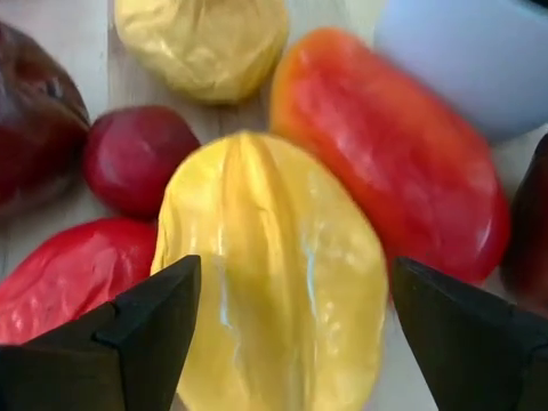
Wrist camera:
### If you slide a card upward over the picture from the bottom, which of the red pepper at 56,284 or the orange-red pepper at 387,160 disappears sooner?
the red pepper

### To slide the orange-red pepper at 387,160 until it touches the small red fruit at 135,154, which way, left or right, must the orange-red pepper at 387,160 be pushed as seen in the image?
left

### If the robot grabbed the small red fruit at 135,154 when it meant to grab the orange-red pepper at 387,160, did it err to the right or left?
left

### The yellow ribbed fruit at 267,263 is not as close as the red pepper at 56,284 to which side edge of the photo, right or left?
left

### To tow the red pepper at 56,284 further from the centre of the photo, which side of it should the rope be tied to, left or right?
left

